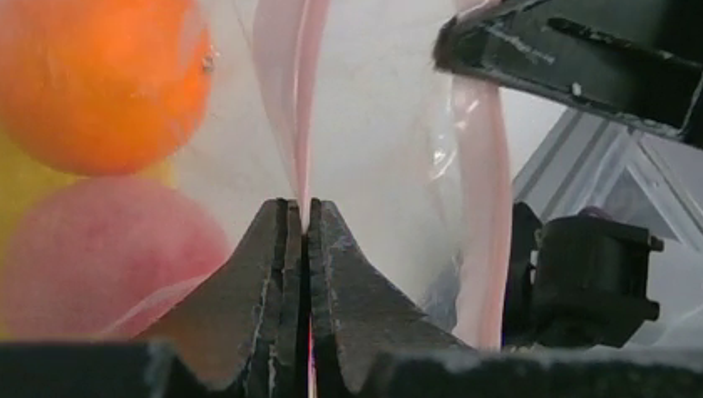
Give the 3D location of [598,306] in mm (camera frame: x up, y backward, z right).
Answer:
(-71, -495, 162)

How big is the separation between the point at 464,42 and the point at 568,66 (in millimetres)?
35

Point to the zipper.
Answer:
(307, 19)

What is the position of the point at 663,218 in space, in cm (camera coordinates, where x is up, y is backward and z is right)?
(-2.0, -77.7, 32.5)

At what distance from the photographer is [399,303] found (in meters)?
0.09

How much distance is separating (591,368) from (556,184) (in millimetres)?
680

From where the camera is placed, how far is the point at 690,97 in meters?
0.24

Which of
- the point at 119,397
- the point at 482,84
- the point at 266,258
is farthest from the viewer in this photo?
the point at 482,84

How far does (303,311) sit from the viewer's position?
0.345 ft

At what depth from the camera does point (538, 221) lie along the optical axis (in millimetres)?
647

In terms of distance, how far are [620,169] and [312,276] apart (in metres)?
0.71

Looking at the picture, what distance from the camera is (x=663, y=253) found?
0.49 meters

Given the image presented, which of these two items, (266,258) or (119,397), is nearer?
(119,397)

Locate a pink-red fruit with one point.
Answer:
[96,256]

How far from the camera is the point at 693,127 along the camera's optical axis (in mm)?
235

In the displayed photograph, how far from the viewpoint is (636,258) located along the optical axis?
494 millimetres

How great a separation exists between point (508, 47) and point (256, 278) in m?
0.15

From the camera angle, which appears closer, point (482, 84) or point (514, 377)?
point (514, 377)

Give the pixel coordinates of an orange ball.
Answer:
(94, 59)

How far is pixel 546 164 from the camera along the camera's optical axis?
0.69 m
